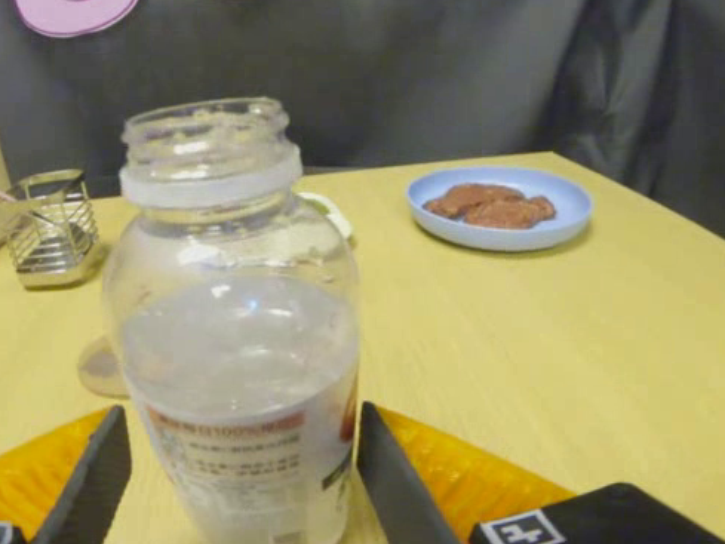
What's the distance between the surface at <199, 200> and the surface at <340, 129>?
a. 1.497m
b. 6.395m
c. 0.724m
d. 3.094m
c
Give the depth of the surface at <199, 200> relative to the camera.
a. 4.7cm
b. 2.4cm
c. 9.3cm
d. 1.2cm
c
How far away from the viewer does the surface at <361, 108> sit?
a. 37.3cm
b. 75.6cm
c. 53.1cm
b
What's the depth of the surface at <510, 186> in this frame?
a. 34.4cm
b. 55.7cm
b
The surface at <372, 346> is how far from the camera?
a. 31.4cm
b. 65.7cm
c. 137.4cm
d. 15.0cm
a
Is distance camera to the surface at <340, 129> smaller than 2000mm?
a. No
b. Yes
b
